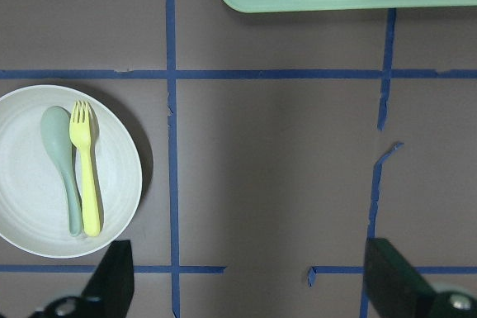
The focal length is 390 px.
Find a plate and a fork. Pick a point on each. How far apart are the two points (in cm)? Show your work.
Plate: at (13, 179), depth ≈ 45.4 cm
Fork: at (79, 120), depth ≈ 42.4 cm
Offset in the image plane ≈ 11.1 cm
Depth offset = 45.4 - 42.4 = 3.0 cm
Distance = sqrt(offset in the image plane^2 + depth offset^2) = sqrt(11.1^2 + 3.0^2) = 11.5 cm
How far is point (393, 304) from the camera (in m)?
0.120
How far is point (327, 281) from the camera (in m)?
0.485
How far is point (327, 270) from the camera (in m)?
0.481
